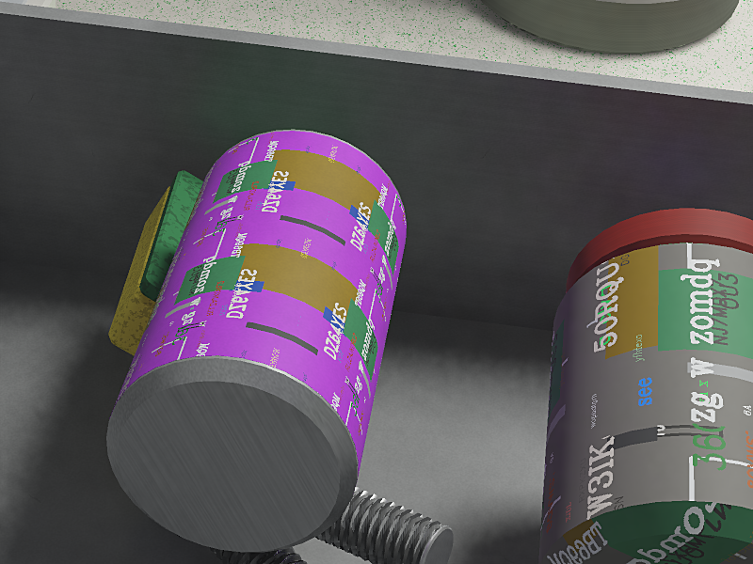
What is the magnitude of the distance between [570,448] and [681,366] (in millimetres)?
38

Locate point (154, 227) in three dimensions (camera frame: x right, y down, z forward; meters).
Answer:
(-0.074, -0.018, 0.570)

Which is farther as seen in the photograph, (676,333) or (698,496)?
(676,333)

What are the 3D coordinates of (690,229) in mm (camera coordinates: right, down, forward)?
(93, -16, 505)

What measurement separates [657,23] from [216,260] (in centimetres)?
38.4

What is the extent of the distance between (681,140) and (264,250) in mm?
189

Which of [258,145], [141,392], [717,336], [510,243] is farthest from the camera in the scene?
[510,243]

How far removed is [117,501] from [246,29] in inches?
11.35

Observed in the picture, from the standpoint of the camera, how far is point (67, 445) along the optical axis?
595mm

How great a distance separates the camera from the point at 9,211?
2.110 ft

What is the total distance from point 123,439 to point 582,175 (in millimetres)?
229

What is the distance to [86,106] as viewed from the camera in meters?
0.604

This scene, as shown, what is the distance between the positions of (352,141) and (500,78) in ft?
0.196

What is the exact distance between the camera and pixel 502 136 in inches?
23.31

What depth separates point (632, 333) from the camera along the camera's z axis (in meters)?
0.480

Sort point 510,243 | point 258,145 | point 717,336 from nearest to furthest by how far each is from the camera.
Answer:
point 717,336 → point 258,145 → point 510,243

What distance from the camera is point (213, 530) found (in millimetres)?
449

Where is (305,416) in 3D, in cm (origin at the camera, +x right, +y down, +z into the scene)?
(-1.8, 3.4, 42.3)

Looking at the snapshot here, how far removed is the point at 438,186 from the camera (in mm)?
611

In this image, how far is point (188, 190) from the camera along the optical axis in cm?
58.8

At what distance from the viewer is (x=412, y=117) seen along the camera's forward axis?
59.1cm

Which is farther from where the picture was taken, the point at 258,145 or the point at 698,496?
the point at 258,145

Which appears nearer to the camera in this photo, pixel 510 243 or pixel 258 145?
pixel 258 145
